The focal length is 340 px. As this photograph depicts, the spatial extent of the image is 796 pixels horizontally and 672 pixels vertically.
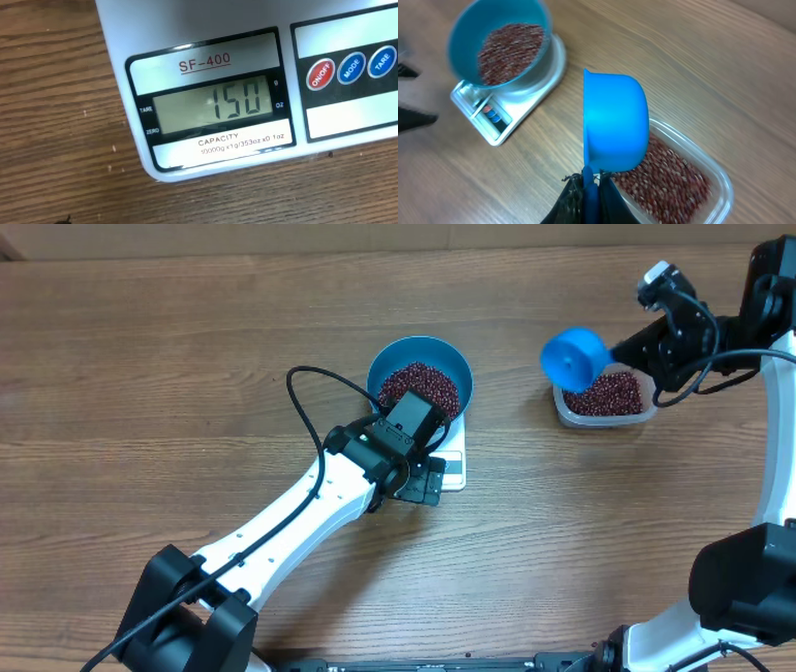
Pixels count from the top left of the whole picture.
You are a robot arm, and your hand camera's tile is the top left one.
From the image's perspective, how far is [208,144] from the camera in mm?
159

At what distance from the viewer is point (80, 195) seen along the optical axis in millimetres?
185

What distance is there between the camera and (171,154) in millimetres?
161

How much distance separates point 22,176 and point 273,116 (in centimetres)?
13.4

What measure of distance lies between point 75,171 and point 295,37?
13.0 centimetres

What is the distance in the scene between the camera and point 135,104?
156 mm

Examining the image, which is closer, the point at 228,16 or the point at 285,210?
the point at 228,16

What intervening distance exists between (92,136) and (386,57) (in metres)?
0.149

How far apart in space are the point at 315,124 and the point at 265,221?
2.45 inches

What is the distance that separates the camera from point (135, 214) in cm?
18.4

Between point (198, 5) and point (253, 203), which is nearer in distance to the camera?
point (198, 5)

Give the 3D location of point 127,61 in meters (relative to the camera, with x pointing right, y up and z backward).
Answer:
(-0.030, 0.022, -0.152)

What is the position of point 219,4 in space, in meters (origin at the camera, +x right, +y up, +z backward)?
(0.009, 0.046, -0.144)

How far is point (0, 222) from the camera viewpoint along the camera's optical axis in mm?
191

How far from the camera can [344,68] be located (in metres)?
0.146

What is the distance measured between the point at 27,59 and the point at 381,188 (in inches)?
7.65

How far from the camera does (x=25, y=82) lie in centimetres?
17.9

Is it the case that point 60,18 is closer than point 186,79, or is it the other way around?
point 186,79

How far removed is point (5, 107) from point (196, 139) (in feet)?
0.324

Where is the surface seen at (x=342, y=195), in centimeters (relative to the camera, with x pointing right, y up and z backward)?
(7.8, -4.5, -17.2)

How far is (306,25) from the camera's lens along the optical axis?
5.60 inches
